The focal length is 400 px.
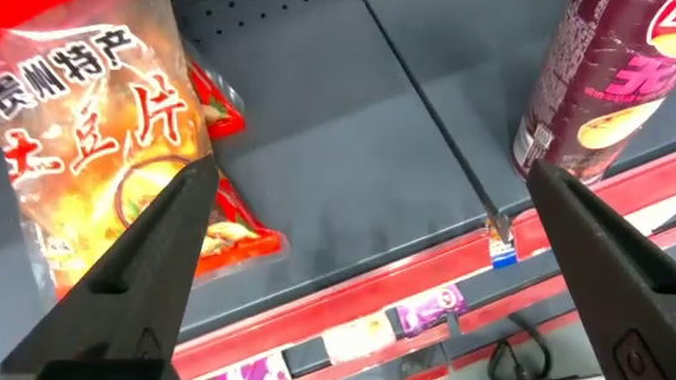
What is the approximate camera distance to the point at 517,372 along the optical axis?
99.7 centimetres

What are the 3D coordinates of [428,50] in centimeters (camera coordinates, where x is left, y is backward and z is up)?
(-8.7, -37.7, 13.1)

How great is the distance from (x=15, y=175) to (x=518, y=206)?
1.182 ft

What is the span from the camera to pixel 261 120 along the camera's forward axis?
37.6 cm

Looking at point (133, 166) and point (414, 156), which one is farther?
point (414, 156)

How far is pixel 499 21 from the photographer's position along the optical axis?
37.7 cm

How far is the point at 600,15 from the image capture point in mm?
176

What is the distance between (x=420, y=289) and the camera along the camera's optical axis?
30.7cm

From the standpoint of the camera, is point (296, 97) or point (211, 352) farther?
point (296, 97)

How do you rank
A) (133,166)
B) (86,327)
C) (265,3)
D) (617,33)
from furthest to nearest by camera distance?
(265,3) → (133,166) → (617,33) → (86,327)

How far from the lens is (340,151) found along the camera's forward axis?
0.344 metres

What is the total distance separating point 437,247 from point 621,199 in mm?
143

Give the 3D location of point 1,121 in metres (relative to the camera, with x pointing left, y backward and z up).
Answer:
(0.234, -0.284, 0.048)

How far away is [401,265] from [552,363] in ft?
3.146

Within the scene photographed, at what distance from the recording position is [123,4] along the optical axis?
26.1 cm

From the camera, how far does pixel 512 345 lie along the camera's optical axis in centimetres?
99.4
